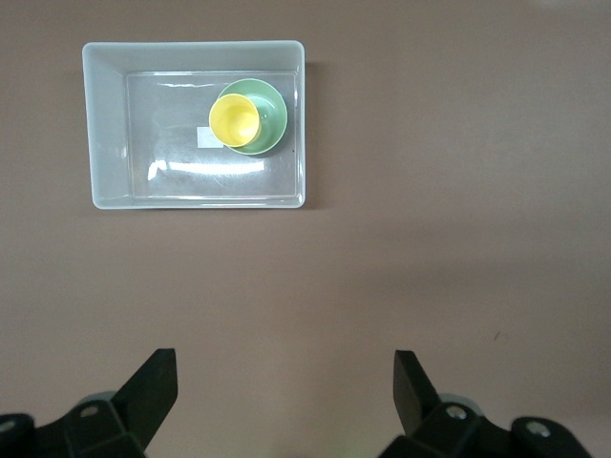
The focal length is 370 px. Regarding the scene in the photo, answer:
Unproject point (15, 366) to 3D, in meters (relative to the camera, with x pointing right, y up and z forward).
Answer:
(-0.540, -0.247, 0.677)

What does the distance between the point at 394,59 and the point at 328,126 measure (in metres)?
0.157

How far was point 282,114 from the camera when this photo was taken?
60.8 cm

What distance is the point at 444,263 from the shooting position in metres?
0.661

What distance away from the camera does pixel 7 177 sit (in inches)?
25.11

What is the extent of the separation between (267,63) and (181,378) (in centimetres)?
57.6

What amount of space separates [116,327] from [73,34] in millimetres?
510

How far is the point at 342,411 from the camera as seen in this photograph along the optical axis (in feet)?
2.274

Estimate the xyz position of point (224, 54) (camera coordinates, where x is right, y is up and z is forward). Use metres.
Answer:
(-0.126, 0.268, 0.553)

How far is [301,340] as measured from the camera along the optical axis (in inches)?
26.61

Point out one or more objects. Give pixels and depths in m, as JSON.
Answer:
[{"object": "cup", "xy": [234, 119], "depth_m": 0.546}]

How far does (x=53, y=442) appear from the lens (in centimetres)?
10.0

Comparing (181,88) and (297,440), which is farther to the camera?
(297,440)

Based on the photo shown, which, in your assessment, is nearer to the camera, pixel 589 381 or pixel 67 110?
pixel 67 110

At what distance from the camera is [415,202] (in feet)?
2.128

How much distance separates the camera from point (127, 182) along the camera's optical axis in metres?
0.638

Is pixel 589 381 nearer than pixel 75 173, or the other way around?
pixel 75 173

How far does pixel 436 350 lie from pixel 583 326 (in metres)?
0.276
